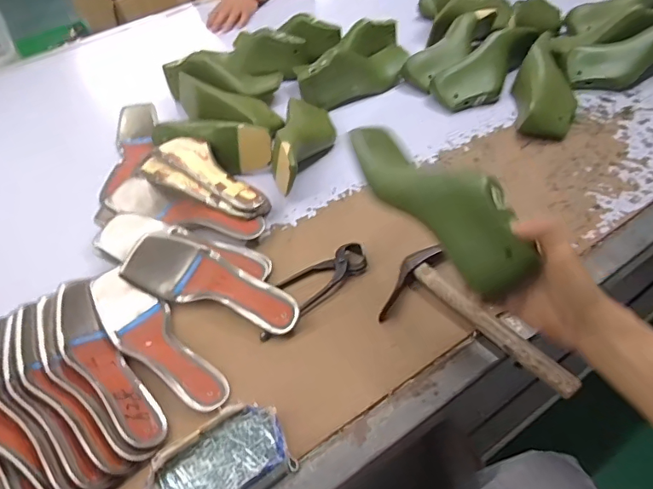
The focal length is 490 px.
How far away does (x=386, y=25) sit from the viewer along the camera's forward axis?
0.95 m

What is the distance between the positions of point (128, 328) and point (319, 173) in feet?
1.17

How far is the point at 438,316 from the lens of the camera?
564 mm

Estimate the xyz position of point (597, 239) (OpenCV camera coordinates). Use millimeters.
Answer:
(342, -6, 614)

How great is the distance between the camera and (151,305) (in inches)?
23.70

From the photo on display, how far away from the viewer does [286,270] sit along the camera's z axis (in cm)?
62.7

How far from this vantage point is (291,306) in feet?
1.84

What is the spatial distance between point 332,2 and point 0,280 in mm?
1061

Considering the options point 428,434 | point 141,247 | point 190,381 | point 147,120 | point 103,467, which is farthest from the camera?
point 147,120

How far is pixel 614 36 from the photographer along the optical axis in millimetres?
898

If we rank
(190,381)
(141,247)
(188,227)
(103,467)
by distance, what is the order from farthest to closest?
(188,227), (141,247), (190,381), (103,467)

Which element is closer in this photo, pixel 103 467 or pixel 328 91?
pixel 103 467

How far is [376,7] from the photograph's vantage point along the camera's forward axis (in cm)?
123.3

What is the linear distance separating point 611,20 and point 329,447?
90.2cm

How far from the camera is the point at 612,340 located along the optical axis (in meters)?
0.40

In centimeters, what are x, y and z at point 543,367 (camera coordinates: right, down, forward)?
(21.9, 12.4, 48.9)

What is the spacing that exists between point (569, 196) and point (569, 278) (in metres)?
0.32

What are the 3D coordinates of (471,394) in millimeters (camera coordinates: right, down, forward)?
(265, 274, 884)

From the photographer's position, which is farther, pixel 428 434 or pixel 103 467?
pixel 428 434

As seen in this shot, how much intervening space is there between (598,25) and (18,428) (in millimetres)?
1099

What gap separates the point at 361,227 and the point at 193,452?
0.34 m

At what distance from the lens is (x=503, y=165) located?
0.73 meters
